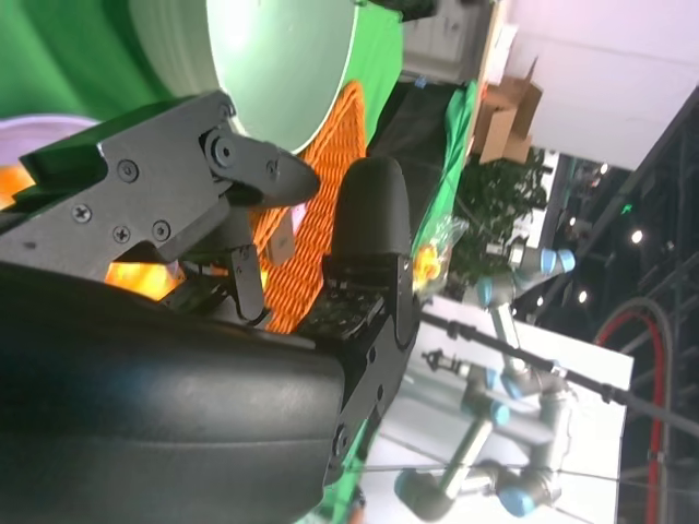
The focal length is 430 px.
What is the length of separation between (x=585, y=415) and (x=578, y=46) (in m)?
1.63

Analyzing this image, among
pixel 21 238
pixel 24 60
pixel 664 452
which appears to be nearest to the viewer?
pixel 21 238

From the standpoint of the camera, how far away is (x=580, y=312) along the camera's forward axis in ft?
15.25

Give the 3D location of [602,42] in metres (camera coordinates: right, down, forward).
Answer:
(1.085, -0.967, 1.846)

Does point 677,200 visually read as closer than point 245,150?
No

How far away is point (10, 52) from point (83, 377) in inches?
8.73

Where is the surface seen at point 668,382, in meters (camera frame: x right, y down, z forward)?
(2.359, 0.916, 3.158)

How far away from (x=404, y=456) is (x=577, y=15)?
2.06m

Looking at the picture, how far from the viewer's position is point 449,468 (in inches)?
55.37

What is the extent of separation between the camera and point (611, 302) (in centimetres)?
458.8

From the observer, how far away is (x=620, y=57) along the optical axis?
73.90 inches

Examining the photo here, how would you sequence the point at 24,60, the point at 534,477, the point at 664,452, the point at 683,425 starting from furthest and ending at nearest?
the point at 664,452
the point at 534,477
the point at 683,425
the point at 24,60

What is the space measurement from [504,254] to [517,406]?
734 millimetres

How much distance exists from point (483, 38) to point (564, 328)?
370.3cm

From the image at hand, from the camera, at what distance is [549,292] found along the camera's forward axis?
15.458 feet

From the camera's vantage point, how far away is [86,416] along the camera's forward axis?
6.1cm

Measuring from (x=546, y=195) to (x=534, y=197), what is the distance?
4.58 inches

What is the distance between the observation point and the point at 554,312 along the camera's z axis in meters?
4.68

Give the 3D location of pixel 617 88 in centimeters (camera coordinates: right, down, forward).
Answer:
(125.2, -82.6, 200.6)

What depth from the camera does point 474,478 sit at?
1.53 m

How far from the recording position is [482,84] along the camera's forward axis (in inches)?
75.13

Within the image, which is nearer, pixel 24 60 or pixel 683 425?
pixel 24 60

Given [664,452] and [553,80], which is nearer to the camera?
[553,80]
